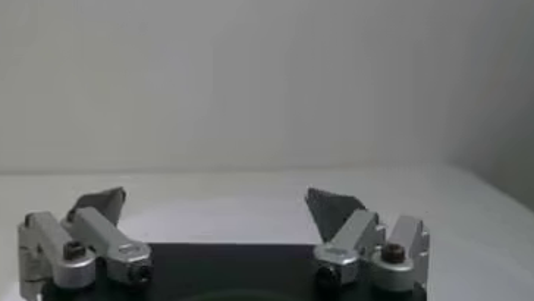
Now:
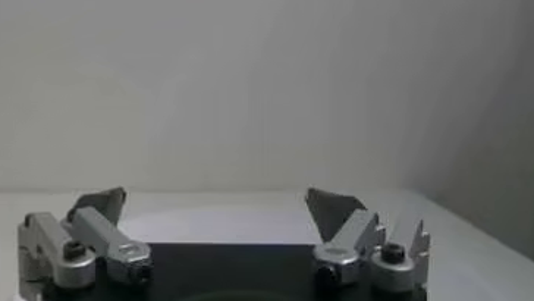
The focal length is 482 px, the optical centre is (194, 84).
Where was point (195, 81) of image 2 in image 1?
[212, 53]
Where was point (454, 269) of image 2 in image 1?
[515, 285]
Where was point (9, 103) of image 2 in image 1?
[12, 81]
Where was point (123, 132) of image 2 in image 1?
[135, 110]
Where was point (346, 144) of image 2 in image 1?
[382, 120]
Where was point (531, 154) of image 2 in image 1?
out of view
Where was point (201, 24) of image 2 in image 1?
out of view
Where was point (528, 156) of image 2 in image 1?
out of view
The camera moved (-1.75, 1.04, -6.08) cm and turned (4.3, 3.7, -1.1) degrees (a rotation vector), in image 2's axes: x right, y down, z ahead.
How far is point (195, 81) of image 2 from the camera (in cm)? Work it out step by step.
Same point in image 1: (212, 53)
Lens distortion: small
Without the rotation = (212, 53) rotated by (-4.3, -3.7, 1.1) degrees = (181, 89)
Shift in x = 181 - 195 = -14 px
Pixels from centre = 181 - 194 = -13 px
Depth = (focal length * move right - pixels from centre * move ahead) / shift = (482 * (-1.75) - (-13) * (-6.08)) / (-14) = (-843.5 - 79.04) / (-14) = -922.54 / (-14) = 65.9 cm
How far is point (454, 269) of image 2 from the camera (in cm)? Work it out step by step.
Same point in image 1: (515, 285)
Lens distortion: small
Without the rotation = (515, 285) rotated by (-4.3, -3.7, 1.1) degrees = (478, 326)
Shift in y = 326 - 269 = 57 px
Pixels from centre = 326 - 84 = 242 px
Depth = (focal length * move down - pixels from centre * move ahead) / shift = (482 * 1.04 - 242 * (-6.08)) / 57 = (501.28 - (-1471.36)) / 57 = 1972.64 / 57 = 34.6 cm
